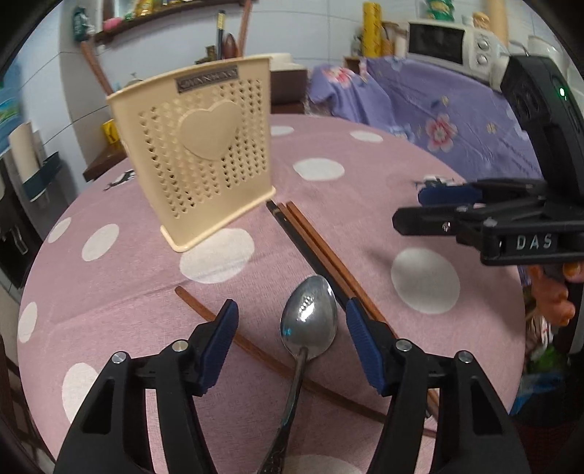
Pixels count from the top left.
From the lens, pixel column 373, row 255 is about 18.3cm away.
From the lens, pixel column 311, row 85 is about 63.6cm away.
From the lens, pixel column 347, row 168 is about 29.0cm away.
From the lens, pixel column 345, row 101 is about 63.7cm away.
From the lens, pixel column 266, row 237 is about 20.0cm away.
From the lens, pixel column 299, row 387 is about 11.3cm away.
